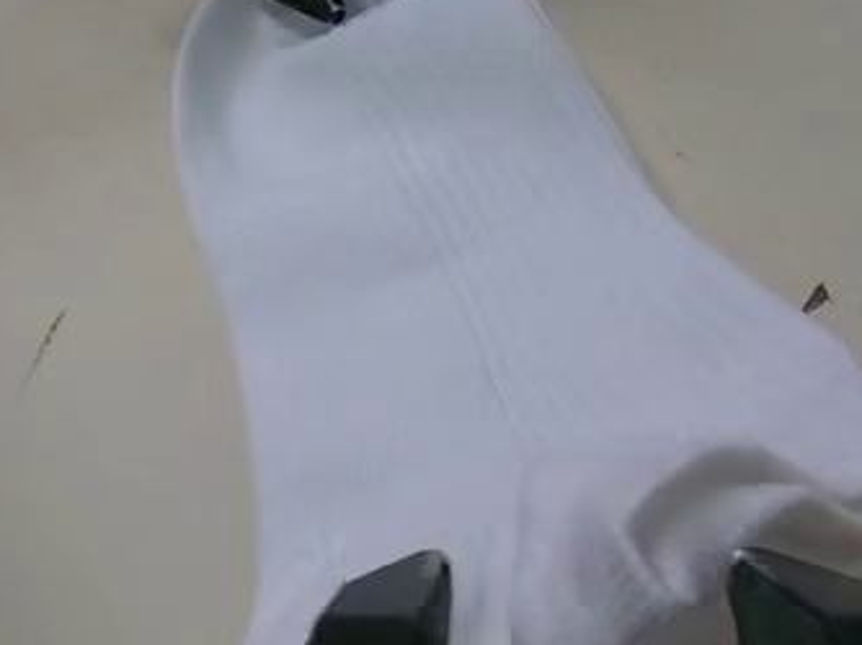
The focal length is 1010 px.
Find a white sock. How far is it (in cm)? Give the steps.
Position in the image: (507, 372)
Opposite edges: (250, 629), (676, 219)
Apparent size = sqrt((676 - 250)**2 + (629 - 219)**2) = 591 px
True size ~ 9.7 cm
Distance from the camera = focal length * true size / apparent size = 1010 * 9.7 / 591 = 16.6 cm
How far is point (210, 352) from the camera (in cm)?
19.3
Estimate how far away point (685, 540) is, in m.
0.11
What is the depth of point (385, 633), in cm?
7.6
